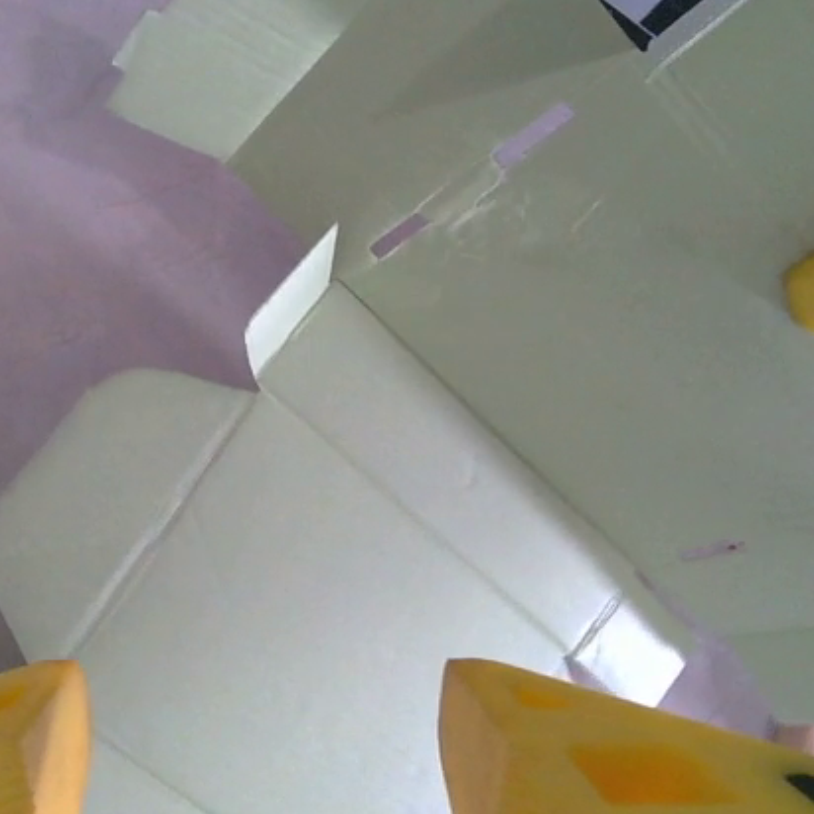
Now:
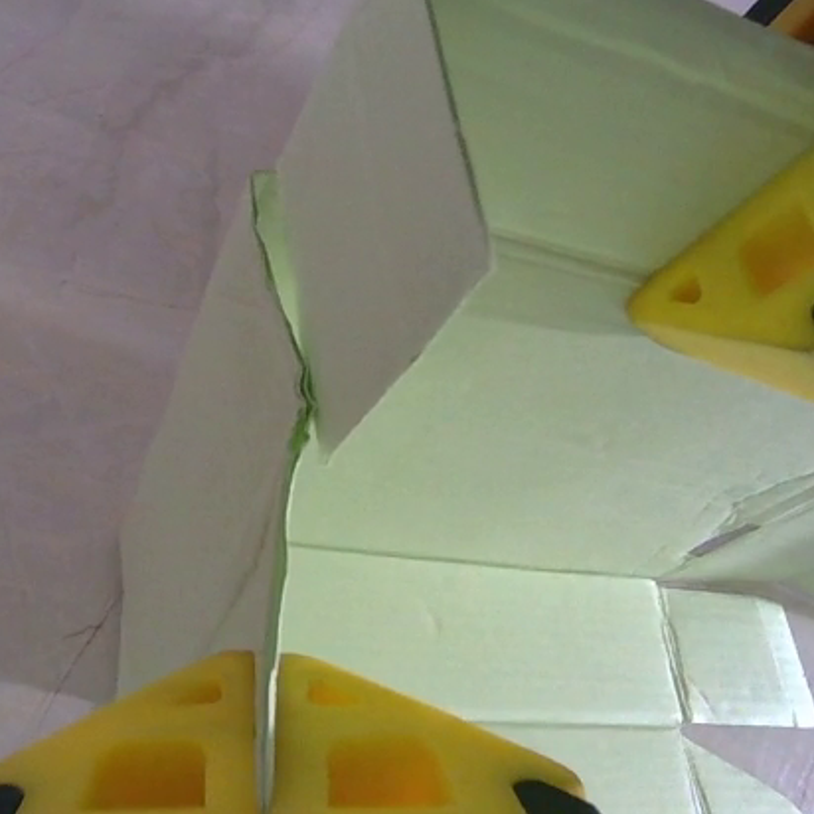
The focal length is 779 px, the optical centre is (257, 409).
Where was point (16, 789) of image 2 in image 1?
on the gripper
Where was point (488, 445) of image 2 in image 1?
[495, 476]
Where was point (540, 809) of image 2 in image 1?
on the gripper
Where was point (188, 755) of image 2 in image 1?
on the gripper
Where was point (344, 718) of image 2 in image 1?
on the gripper
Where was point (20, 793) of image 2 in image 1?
on the gripper
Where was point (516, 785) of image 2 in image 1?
on the gripper
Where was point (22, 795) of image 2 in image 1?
on the gripper
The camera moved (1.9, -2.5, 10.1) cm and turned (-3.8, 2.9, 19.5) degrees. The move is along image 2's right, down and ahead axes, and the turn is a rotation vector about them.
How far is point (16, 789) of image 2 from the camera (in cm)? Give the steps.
In image 1: it moves with the camera, so can't triangulate
Estimated depth ≈ 6.3 cm
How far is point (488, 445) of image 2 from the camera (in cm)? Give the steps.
In image 1: (495, 476)
Lens distortion: small
With the camera's turn undone = (495, 476) rotated by (3.8, -2.9, -19.5) degrees = (453, 349)
Disparity in y = 349 - 445 = -96 px
Pixels from centre = 349 - 409 = -60 px
Depth = (focal length * move down - pixels from centre * move ahead) / disparity = (779 * (-2.5) - (-60) * 10.1) / (-96) = (-1947.5 - (-606)) / (-96) = -1341.5 / (-96) = 14.0 cm
